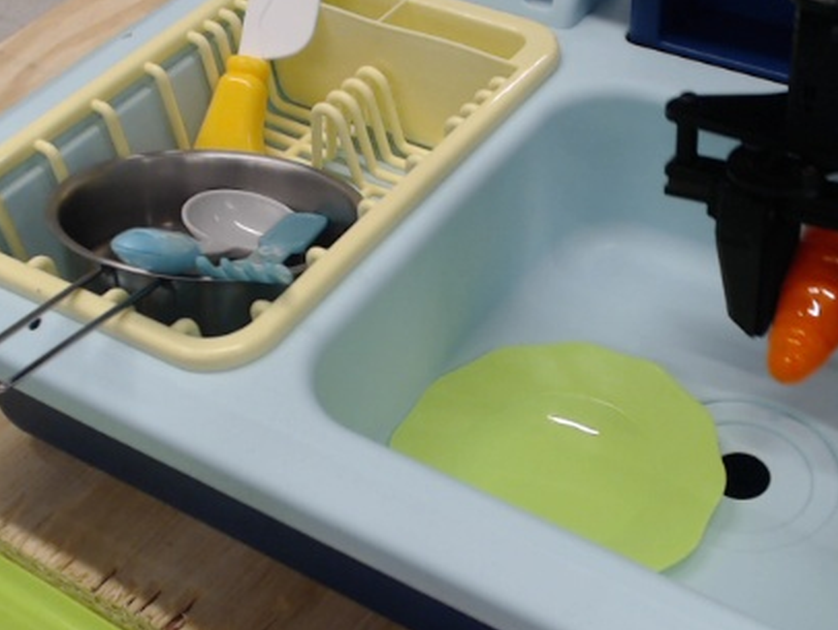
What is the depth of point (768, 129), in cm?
33.6
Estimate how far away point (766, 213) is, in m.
0.35
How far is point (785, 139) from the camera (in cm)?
33.2
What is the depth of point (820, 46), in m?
0.31
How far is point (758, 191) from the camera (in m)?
0.35
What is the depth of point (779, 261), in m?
0.37
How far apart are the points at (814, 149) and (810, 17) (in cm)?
3.5
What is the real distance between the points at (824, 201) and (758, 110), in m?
0.03
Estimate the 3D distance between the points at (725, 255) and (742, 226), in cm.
1.2
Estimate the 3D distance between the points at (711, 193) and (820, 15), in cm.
6.7
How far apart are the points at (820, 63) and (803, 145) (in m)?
0.02
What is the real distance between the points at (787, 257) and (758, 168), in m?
0.04
